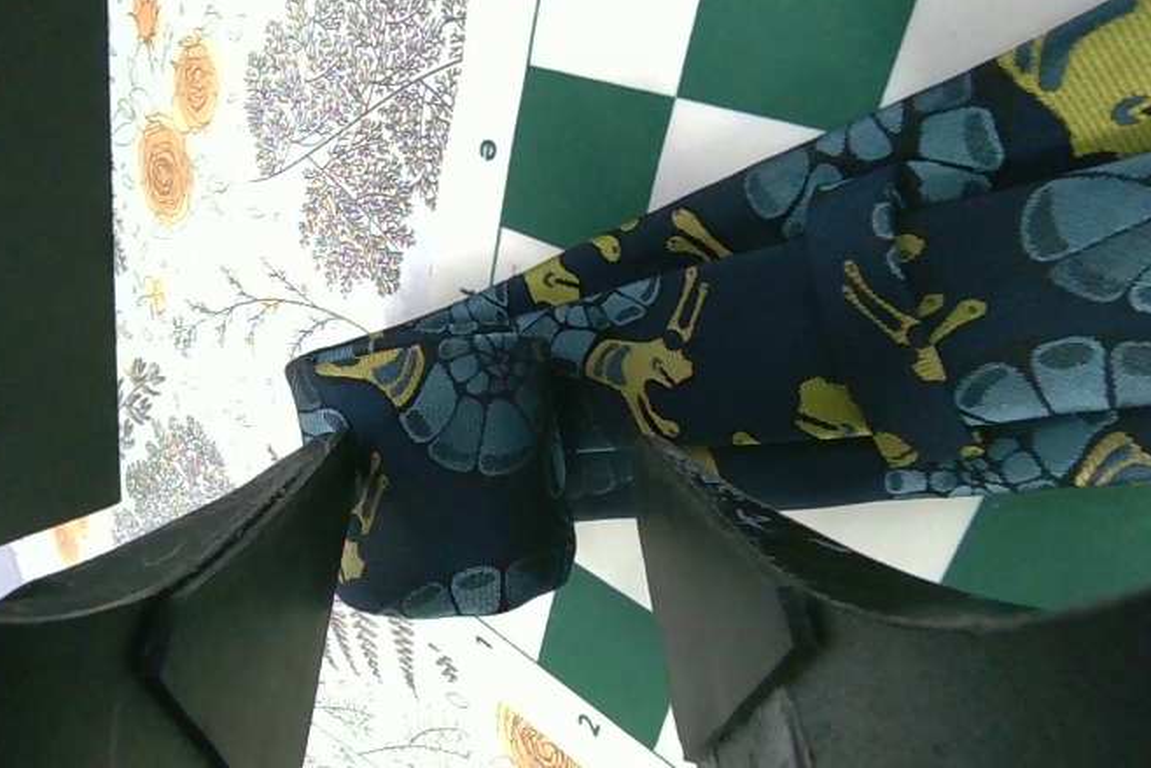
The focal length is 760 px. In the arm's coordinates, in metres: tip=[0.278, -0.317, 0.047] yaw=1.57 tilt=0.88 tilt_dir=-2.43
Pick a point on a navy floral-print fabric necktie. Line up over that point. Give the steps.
Navy floral-print fabric necktie: pixel (919, 317)
Spot straight below the gripper: (487, 450)
Error right in the image ≈ 0.071 m
Error up in the image ≈ 0.034 m
Image right, in the arm's axes = (cos(yaw), sin(yaw)) = (cos(1.57), sin(1.57)) = (0.001, 1.000)
Image up, in the arm's axes = (-sin(yaw), cos(yaw)) = (-1.000, 0.001)
Move = error right * image right + error up * image up = 0.071 * (0.001, 1.000) + 0.034 * (-1.000, 0.001) = (-0.034, 0.071) m
New position = tip + move = (0.278, -0.317) + (-0.034, 0.071) = (0.244, -0.246) m
Distance to move = sqrt((-0.034)^2 + 0.071^2) = 0.079 m
Already lined up (within 0.02 m)? 0.079 >= 0.02, so no
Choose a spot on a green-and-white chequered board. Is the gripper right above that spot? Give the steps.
Green-and-white chequered board: pixel (725, 37)
Spot straight below the gripper: (487, 450)
Error right in the image ≈ 0.030 m
Error up in the image ≈ 0.078 m
Image right, in the arm's axes = (cos(yaw), sin(yaw)) = (cos(1.57), sin(1.57)) = (0.001, 1.000)
Image up, in the arm's axes = (-sin(yaw), cos(yaw)) = (-1.000, 0.001)
Move = error right * image right + error up * image up = 0.030 * (0.001, 1.000) + 0.078 * (-1.000, 0.001) = (-0.078, 0.030) m
New position = tip + move = (0.278, -0.317) + (-0.078, 0.030) = (0.200, -0.287) m
Distance to move = sqrt((-0.078)^2 + 0.030^2) = 0.084 m
Lined up (within 0.02 m)? 0.084 >= 0.02, so no
